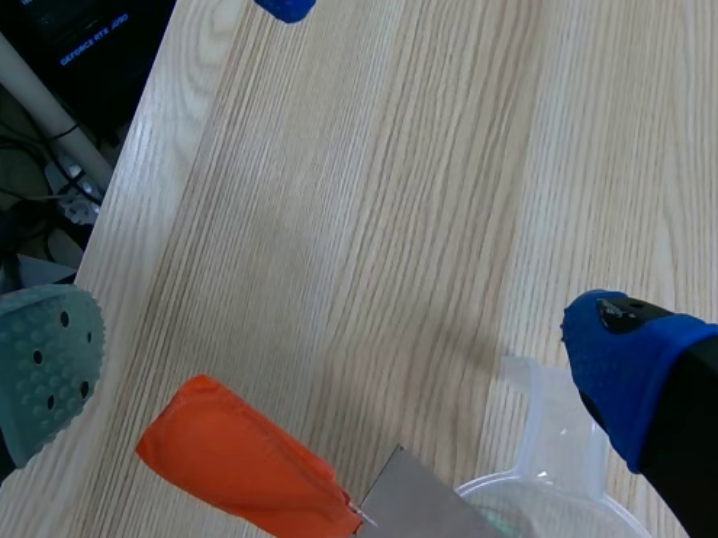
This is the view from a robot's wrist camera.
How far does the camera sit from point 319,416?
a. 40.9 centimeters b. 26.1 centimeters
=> b
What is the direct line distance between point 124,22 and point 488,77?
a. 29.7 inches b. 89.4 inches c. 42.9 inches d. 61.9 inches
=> a
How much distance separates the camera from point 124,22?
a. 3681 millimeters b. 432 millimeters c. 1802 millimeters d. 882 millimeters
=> d
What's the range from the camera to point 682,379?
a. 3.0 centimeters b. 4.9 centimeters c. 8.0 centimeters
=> c
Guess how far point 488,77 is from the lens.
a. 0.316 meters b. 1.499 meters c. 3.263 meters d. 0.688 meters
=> a
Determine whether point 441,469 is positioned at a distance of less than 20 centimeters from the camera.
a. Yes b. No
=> b
